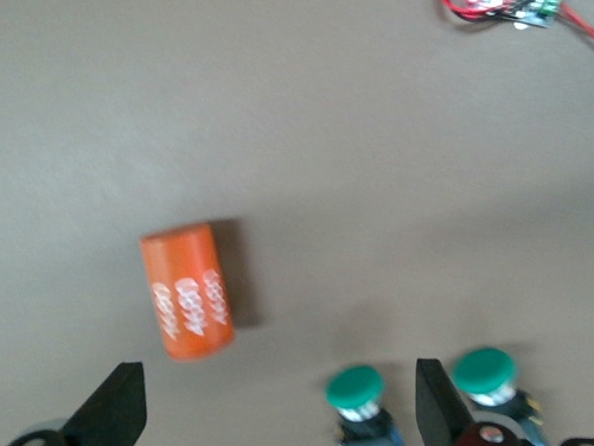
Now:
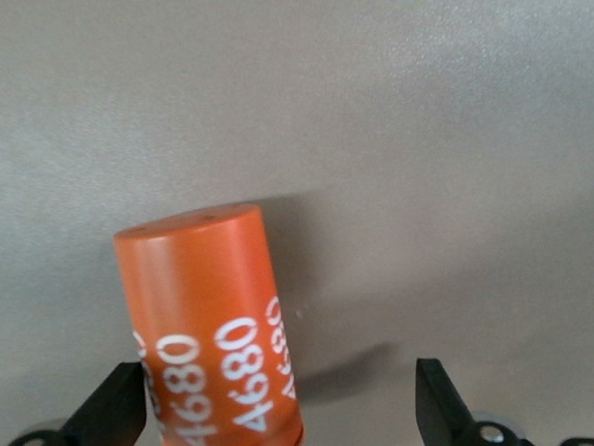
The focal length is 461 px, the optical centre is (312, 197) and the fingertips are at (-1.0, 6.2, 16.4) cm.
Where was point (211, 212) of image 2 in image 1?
[186, 226]
